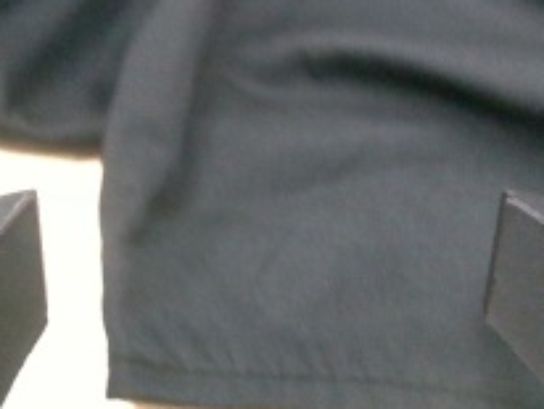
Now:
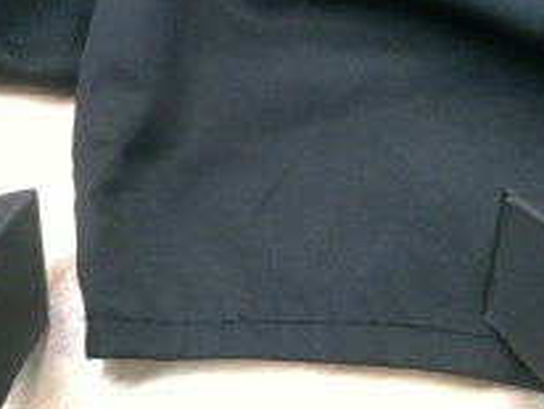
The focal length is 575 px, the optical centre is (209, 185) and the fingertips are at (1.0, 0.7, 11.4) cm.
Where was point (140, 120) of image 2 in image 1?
[163, 174]
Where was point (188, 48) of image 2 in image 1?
[197, 111]
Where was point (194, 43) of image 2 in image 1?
[202, 106]
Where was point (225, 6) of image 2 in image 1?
[235, 79]
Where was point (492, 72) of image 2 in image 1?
[476, 141]
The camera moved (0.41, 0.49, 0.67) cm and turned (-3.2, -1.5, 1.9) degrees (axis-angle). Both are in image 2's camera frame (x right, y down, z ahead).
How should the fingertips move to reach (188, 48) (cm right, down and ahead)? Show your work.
Same point in image 1: (197, 111)
Lens distortion: small
With the camera's turn undone = (197, 111) rotated by (3.2, 1.5, -1.9) degrees = (209, 78)
Parallax in y = 78 − 48 = 30 px
Pixels from centre = 78 − 185 = -107 px
Depth = (focal length × move down − pixels from centre × move ahead) ÷ parallax = (575 × 0.49 − (-107) × 0.67) ÷ 30 = (281.75 − (-71.69)) ÷ 30 = 353.44 ÷ 30 = 11.8 cm
Right of the camera = (x − centre x) × depth ÷ focal length = (188 − 209) × 11.8 ÷ 575 = -0.4 cm
Down from the camera = (y − centre y) × depth ÷ focal length = (48 − 185) × 11.8 ÷ 575 = -2.8 cm
Offset = (right, down, depth) − fingertips = (-0.4, -2.8, 11.8) − (1.0, 0.7, 11.4) = (-1.4, -3.5, 0.4) cm
Between the fingers? no
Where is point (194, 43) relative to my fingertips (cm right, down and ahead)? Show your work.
Same point in image 1: (202, 106)
Lens distortion: small
With the camera's turn undone = (202, 106) rotated by (3.2, 1.5, -1.9) degrees = (214, 73)
Parallax in y = 73 − 43 = 30 px
Pixels from centre = 73 − 185 = -112 px
Depth = (focal length × move down − pixels from centre × move ahead) ÷ parallax = (575 × 0.49 − (-112) × 0.67) ÷ 30 = (281.75 − (-75.04)) ÷ 30 = 356.79 ÷ 30 = 11.9 cm
Right of the camera = (x − centre x) × depth ÷ focal length = (194 − 209) × 11.9 ÷ 575 = -0.3 cm
Down from the camera = (y − centre y) × depth ÷ focal length = (43 − 185) × 11.9 ÷ 575 = -2.9 cm
Offset = (right, down, depth) − fingertips = (-0.3, -2.9, 11.9) − (1.0, 0.7, 11.4) = (-1.3, -3.6, 0.5) cm
Between the fingers? no
